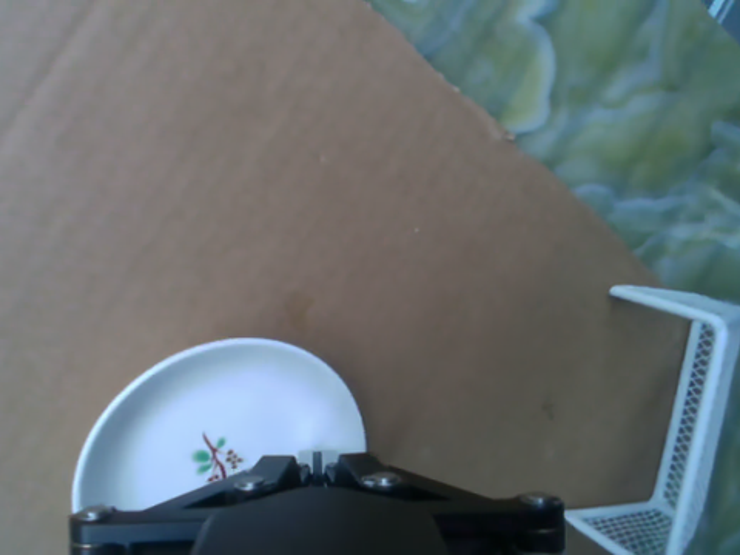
Let me know the depth of the spot at pixel <73, 253>. Give it in m. Round it. Just the number.
0.21
I want to know how far the spot at pixel <279, 413> is from the camera. Give it in m. Round it. Just the number.
0.23
Between the spot at pixel <279, 413> and the spot at pixel <565, 498>, what's the distance? Give it in m. Round it. Just the number.
0.17
